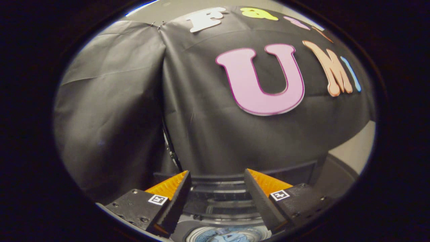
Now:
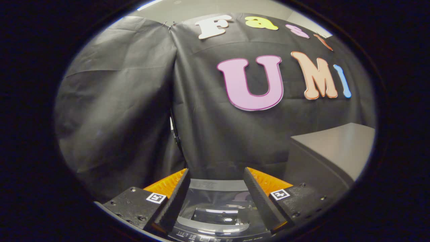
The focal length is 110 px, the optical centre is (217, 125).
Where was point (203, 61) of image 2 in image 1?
[197, 56]
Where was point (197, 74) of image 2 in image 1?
[192, 72]
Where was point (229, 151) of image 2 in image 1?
[239, 168]
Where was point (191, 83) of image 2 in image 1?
[186, 84]
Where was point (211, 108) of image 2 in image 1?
[212, 114]
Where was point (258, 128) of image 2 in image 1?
[277, 137]
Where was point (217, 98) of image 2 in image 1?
[220, 101]
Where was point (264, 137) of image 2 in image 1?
[285, 149]
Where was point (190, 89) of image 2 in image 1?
[185, 92]
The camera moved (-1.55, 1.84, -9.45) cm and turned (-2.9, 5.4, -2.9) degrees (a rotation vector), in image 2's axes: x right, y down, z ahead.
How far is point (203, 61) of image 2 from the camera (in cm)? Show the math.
Same point in image 1: (197, 56)
Lens distortion: too large to triangulate
Estimated depth ≈ 35.7 cm
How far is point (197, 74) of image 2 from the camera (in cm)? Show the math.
Same point in image 1: (192, 72)
Lens distortion: too large to triangulate
Estimated depth ≈ 36.5 cm
